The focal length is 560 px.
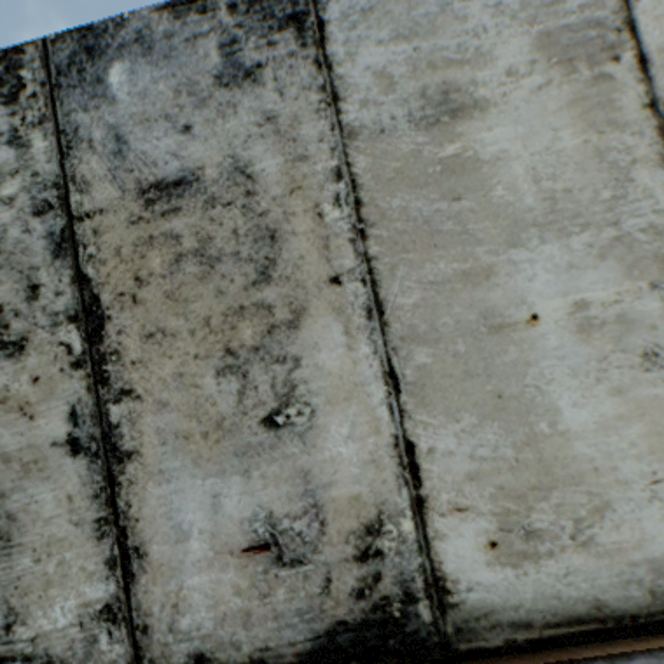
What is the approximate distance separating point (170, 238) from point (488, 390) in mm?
1466

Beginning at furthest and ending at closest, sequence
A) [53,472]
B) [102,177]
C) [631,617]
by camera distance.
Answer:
[102,177]
[53,472]
[631,617]

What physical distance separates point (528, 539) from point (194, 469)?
133cm

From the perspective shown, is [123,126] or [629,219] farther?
[123,126]

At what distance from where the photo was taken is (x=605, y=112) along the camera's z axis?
2.39 m

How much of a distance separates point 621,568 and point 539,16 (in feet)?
7.23

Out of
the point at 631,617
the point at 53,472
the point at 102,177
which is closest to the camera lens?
the point at 631,617

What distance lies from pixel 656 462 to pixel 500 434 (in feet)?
1.85

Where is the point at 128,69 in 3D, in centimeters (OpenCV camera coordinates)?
(-92, -117, 259)

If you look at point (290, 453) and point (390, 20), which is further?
point (390, 20)

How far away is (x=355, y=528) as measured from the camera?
2.14m

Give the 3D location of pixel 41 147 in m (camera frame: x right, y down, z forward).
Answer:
(-1.32, -0.82, 2.55)

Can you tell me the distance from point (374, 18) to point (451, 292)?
1.23 m

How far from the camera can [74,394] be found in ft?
7.63

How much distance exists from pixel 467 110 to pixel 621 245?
0.81m

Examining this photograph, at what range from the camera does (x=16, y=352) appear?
2379 mm

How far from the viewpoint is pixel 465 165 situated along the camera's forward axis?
7.84 feet

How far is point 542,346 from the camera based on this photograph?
2230mm

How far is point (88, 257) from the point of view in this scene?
7.99ft

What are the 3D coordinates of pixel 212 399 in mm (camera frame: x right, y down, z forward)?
(-500, 284, 2280)

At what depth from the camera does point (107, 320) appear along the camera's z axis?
7.79ft

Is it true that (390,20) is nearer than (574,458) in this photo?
No

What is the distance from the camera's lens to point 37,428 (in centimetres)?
231
